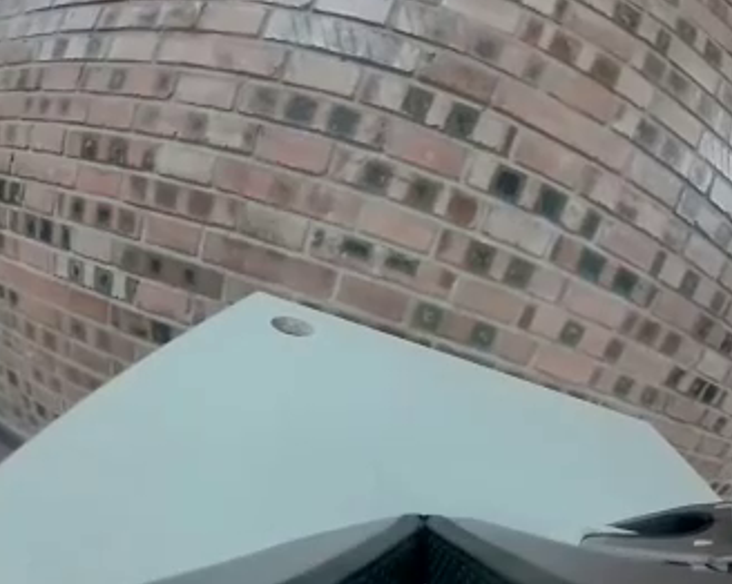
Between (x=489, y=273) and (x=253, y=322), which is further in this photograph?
(x=489, y=273)

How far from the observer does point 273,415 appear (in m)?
0.272

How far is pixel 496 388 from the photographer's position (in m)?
0.462

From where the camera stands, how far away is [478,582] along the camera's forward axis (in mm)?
62

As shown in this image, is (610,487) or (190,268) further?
(190,268)

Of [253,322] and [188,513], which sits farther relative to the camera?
[253,322]

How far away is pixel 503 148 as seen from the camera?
470mm

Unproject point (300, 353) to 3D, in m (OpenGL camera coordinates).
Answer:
(-0.079, -0.071, -0.394)

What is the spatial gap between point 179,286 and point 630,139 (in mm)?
794

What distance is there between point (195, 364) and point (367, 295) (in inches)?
11.57

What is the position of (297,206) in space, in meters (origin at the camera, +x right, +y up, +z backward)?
(-0.105, 0.133, -0.525)

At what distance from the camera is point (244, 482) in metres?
0.197

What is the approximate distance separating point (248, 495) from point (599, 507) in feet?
1.085

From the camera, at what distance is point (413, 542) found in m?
0.084

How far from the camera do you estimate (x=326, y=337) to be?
0.459m

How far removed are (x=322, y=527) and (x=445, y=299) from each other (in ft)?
1.335

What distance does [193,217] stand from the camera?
545 mm

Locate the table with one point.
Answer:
[242,453]
